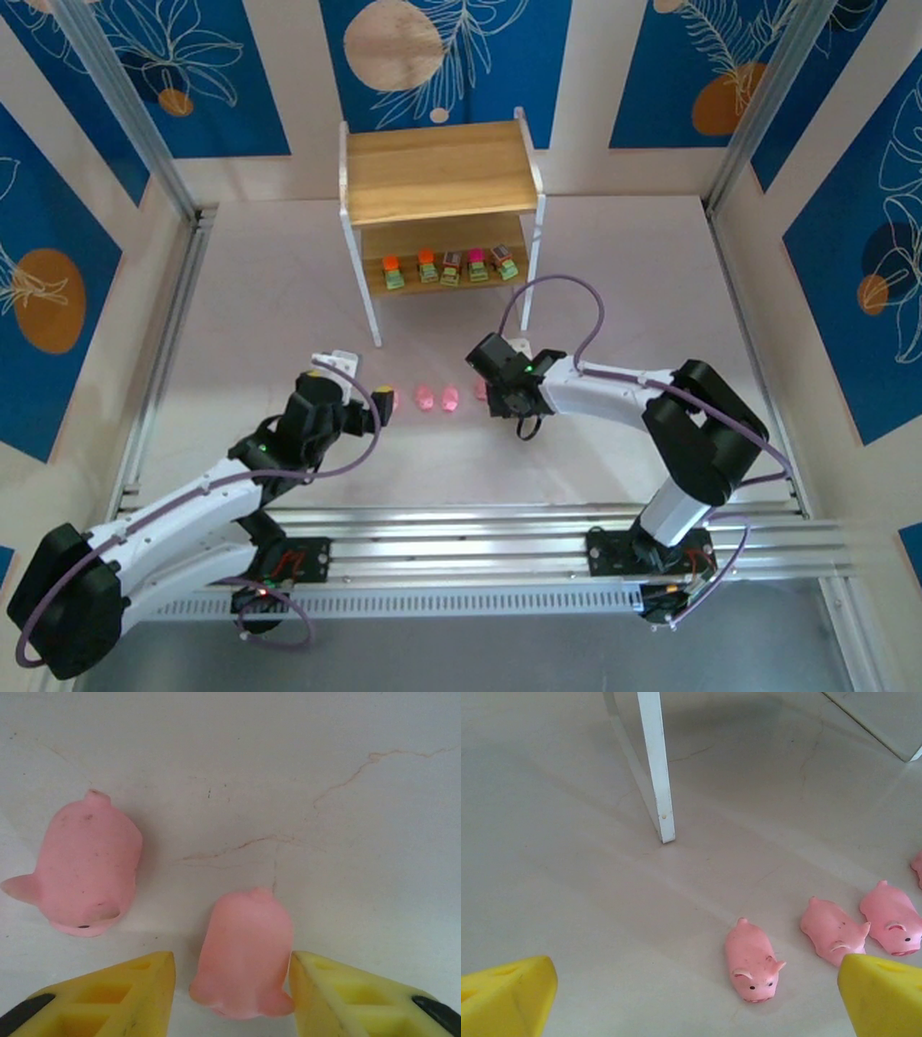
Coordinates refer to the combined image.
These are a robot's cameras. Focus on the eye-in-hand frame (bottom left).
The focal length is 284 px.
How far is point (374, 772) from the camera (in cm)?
10.8
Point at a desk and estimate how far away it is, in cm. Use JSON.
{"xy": [346, 836], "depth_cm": 10.9}
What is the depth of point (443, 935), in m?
0.113
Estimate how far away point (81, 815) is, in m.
0.083
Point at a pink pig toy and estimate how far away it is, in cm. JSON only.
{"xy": [245, 954], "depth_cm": 8.8}
